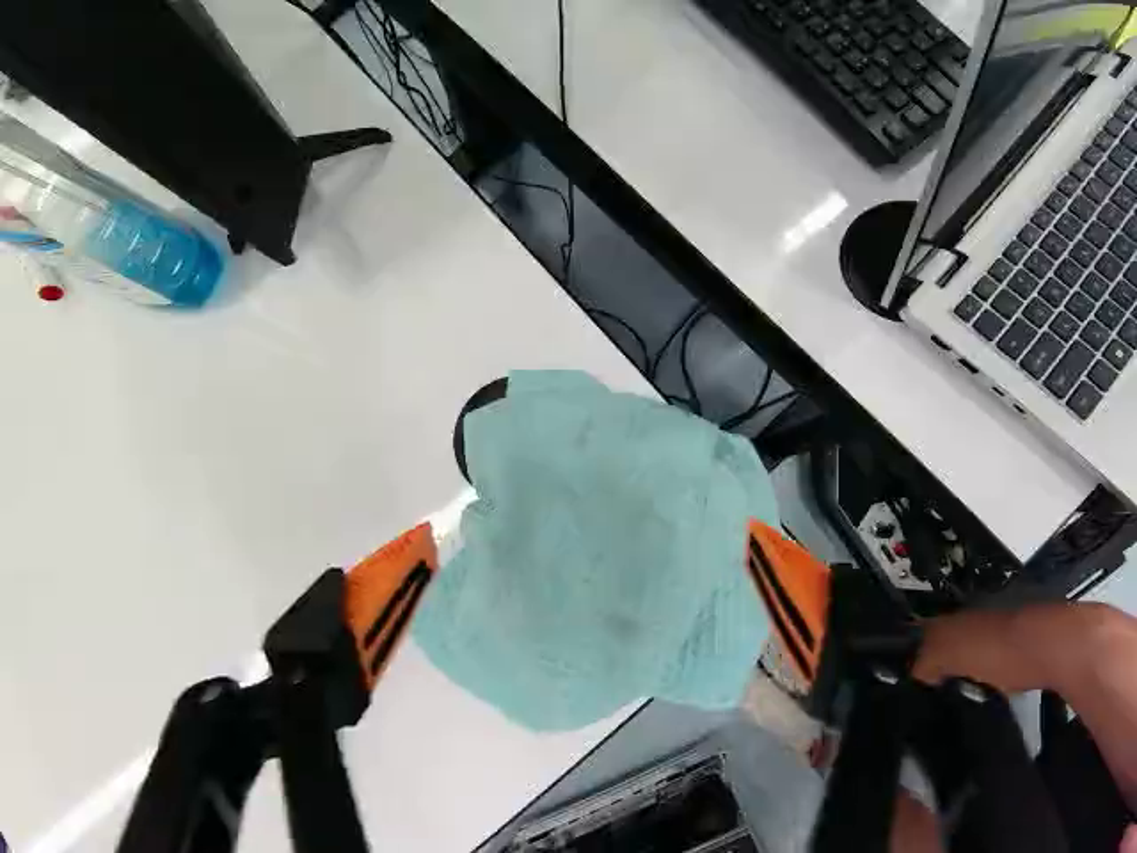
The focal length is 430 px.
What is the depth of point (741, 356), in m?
1.050
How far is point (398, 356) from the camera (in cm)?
31.5
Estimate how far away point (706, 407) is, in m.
1.039
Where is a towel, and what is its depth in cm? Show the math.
Location: (594, 534)
Opposite edges: (564, 731), (647, 398)
Apparent span = sqrt((647 - 564)^2 + (731 - 398)^2) = 343 px
Actual span ≈ 20.8 cm
Depth = focal length * actual span / apparent span = 430 * 20.8 / 343 = 26.1 cm
